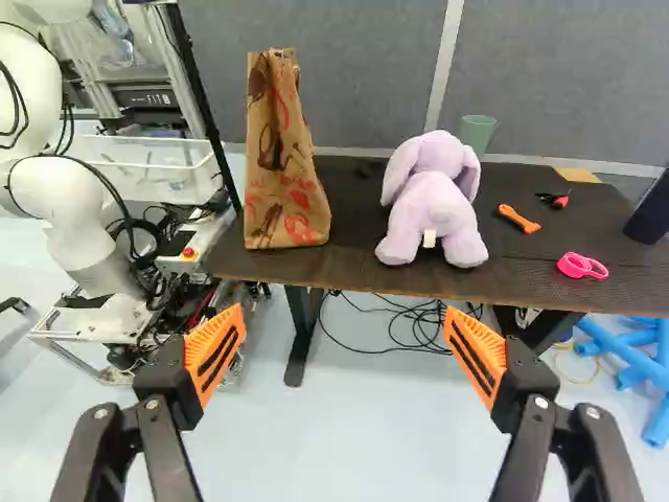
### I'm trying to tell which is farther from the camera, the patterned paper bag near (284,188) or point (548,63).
Point (548,63).

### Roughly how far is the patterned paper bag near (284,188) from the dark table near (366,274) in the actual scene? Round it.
22 cm.

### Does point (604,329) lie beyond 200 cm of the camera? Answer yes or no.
No.

